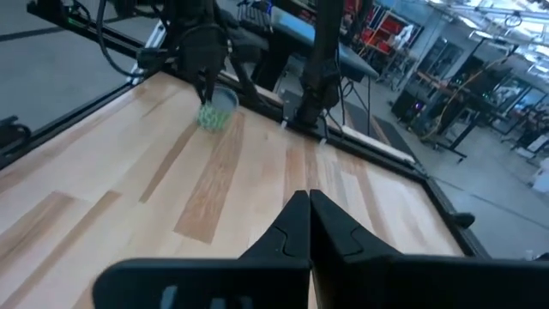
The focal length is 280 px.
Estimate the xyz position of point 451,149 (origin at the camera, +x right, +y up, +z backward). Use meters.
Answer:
(2.636, 0.105, -4.225)

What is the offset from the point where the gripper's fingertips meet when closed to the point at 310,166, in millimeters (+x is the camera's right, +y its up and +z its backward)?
(54, 0, -455)

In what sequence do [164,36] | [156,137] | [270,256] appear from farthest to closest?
1. [164,36]
2. [156,137]
3. [270,256]

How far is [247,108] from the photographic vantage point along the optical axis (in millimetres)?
655

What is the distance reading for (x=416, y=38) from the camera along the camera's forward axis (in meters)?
4.523

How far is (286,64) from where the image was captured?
1023mm

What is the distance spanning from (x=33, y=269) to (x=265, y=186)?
0.291m

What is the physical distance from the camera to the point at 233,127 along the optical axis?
0.561m

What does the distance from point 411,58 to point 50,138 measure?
5.184 m

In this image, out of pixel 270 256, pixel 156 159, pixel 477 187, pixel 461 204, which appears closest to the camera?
pixel 270 256

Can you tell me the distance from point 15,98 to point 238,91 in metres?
1.544

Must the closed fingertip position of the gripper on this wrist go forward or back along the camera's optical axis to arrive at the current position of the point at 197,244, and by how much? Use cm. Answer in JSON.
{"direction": "forward", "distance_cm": 20.6}

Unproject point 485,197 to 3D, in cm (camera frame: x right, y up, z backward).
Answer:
(247.7, -48.9, -330.7)

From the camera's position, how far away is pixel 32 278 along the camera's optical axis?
22.5cm

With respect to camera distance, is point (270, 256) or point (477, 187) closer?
point (270, 256)

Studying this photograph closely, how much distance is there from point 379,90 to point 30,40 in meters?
4.662

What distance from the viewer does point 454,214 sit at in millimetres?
616

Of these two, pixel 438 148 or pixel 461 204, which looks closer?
pixel 461 204

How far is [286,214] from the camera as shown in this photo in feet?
0.273

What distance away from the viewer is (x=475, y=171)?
13.089 feet

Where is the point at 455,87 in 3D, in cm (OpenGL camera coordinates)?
(253.8, 97.9, -396.5)

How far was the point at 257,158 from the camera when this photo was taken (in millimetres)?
508

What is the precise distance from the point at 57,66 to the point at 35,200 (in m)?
2.101

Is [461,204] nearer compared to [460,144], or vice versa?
[461,204]

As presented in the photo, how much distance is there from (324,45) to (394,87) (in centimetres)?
476.0

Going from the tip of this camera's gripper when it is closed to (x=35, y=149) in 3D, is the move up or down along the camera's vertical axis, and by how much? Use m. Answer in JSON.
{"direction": "up", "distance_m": 0.027}

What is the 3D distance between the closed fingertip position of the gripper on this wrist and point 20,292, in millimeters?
249
